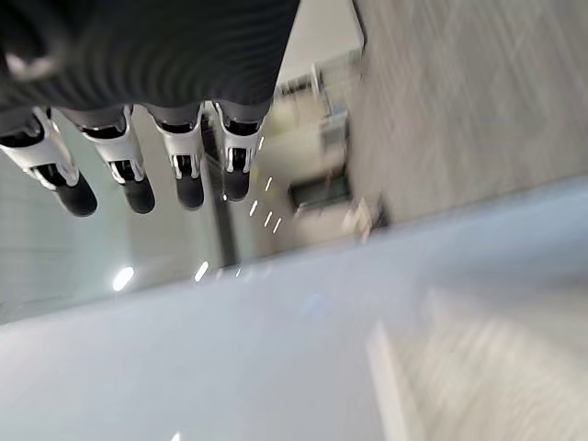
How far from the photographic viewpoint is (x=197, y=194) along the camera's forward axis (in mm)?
157

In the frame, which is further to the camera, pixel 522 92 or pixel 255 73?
pixel 522 92

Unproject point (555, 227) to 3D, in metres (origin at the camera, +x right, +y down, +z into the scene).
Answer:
(0.243, -0.007, 0.253)

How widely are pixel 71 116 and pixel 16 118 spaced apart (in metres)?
0.021

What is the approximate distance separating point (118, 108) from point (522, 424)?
26.7 cm

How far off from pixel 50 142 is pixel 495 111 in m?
1.365

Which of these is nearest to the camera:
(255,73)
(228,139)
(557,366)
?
(255,73)

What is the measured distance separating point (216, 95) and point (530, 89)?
1.232 meters

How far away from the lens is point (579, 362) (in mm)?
181

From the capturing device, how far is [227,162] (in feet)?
0.486

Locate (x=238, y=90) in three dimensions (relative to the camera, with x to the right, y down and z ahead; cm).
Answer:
(-0.9, -3.3, 6.7)

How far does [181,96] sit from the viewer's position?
0.061 m

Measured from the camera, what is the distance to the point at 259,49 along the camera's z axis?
0.060 metres

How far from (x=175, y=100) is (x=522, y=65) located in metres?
1.259

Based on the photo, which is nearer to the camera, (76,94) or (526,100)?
(76,94)

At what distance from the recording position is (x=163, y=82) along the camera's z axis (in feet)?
0.183

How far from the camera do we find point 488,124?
111.0cm

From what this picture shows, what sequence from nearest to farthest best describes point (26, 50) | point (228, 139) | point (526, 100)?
1. point (26, 50)
2. point (228, 139)
3. point (526, 100)

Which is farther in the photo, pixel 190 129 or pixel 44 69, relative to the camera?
pixel 190 129

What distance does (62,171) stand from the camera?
0.387 feet

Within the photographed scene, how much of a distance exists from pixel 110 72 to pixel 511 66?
1306mm

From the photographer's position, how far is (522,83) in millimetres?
920

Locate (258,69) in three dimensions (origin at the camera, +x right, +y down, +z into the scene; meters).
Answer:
(-0.004, -0.037, 0.065)
